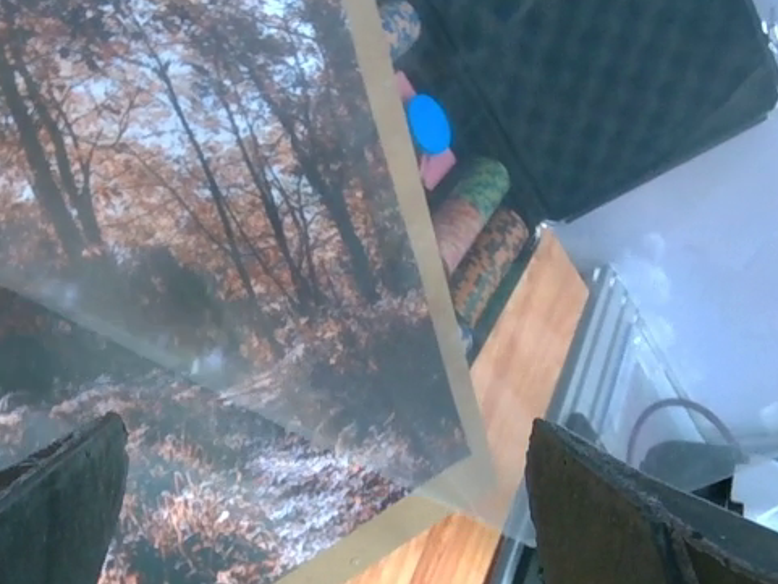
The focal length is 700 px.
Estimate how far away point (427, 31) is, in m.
0.556
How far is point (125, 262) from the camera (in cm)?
35.3
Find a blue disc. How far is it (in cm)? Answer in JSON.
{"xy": [429, 123], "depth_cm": 55.4}
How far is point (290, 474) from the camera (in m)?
0.402
